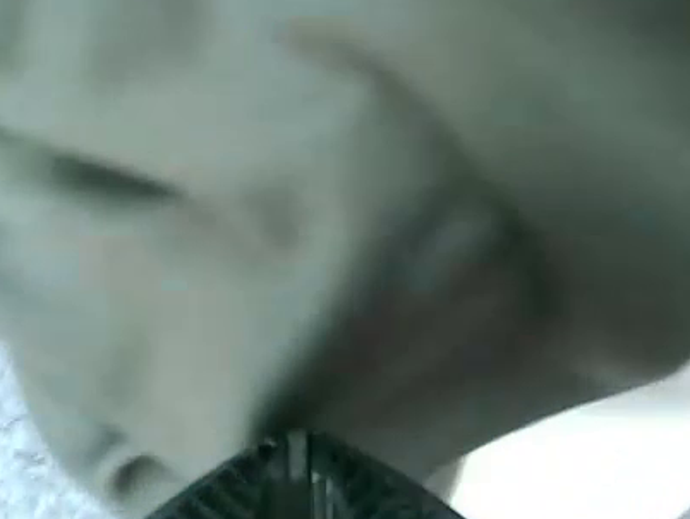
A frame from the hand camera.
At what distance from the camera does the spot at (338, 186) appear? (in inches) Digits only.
4.0
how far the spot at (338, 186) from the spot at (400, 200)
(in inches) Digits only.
0.3
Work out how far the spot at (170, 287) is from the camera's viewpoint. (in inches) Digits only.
4.8
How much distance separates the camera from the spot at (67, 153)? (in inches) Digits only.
5.1
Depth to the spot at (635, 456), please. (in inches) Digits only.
5.6
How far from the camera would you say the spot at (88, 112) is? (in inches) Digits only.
4.3
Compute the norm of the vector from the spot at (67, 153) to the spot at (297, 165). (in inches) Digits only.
1.9
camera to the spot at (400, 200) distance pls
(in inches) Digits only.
4.0
